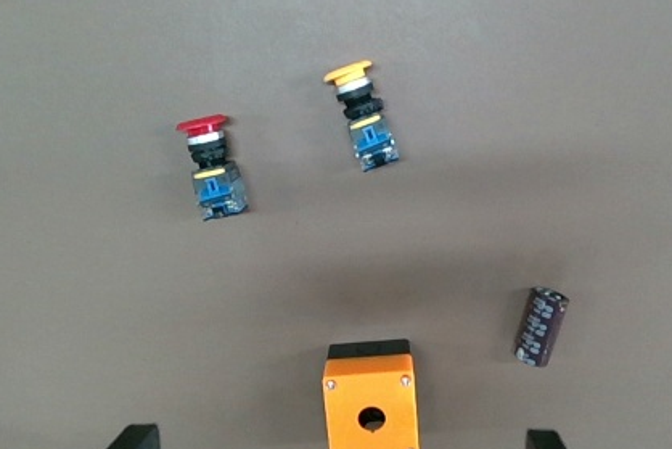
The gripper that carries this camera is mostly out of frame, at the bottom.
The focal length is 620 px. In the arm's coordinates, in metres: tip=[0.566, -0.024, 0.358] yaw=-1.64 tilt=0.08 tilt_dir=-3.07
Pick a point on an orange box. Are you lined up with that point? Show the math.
Orange box: at (370, 375)
Where the gripper would land: (367, 208)
Offset right in the image ≈ 0.001 m
Offset up in the image ≈ -0.123 m
Image right, in the arm's axes = (cos(yaw), sin(yaw)) = (cos(-1.64), sin(-1.64)) = (-0.069, -0.998)
Image up, in the arm's axes = (-sin(yaw), cos(yaw)) = (0.998, -0.069)
Move = offset right · image right + offset up · image up = 0.001 · (-0.069, -0.998) + (-0.123) · (0.998, -0.069) = (-0.123, 0.007) m
Target = tip + move = (0.566, -0.024) + (-0.123, 0.007) = (0.443, -0.017) m
Length of the move = √((-0.123)² + 0.007²) = 0.123 m
Lined up (within 0.02 m)? 0.123 ≥ 0.02, so no
